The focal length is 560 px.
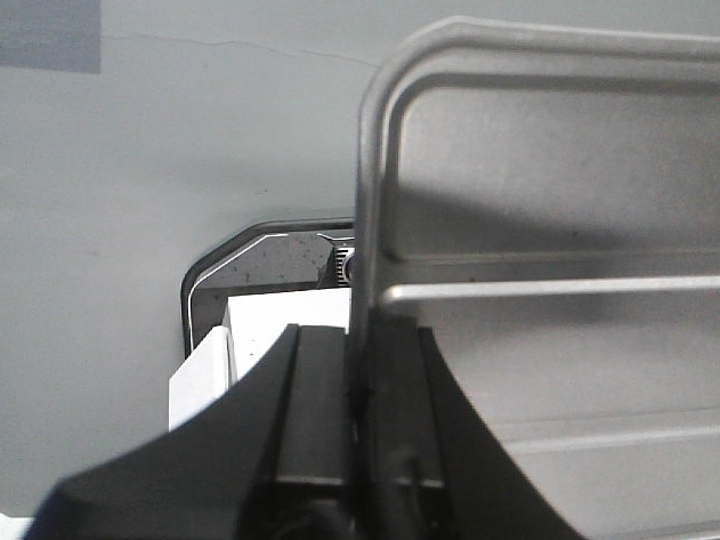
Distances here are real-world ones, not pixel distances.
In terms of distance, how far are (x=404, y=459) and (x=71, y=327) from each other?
38.90 inches

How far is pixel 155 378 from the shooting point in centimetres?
114.9

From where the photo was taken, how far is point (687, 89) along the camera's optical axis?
14.0 centimetres

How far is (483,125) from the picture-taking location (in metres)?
0.132

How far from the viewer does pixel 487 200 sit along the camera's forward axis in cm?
14.0

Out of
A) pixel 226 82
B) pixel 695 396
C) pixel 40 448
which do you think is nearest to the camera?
pixel 695 396

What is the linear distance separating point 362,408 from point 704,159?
11.7cm

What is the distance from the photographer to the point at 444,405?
9.5cm

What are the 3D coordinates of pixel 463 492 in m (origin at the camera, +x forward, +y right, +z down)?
(0.074, 0.013, 0.028)

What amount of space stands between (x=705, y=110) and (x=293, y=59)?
85.5cm

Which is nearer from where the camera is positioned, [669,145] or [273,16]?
[669,145]

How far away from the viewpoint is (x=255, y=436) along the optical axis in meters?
0.081

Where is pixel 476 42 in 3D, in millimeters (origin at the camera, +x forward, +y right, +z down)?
(118, 25, -48)

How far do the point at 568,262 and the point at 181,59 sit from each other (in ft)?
2.834

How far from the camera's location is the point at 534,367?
0.516 ft

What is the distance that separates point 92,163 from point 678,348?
0.917 m

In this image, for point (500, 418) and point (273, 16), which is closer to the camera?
point (500, 418)

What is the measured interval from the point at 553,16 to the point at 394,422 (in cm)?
119.7

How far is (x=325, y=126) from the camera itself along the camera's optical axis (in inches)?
38.93

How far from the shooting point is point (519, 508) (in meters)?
0.072

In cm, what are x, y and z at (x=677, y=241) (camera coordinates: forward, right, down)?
(15.9, 8.8, -0.8)

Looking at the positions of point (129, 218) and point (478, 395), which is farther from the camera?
point (129, 218)

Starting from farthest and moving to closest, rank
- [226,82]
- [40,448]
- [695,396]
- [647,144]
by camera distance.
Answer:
[40,448] > [226,82] > [695,396] > [647,144]
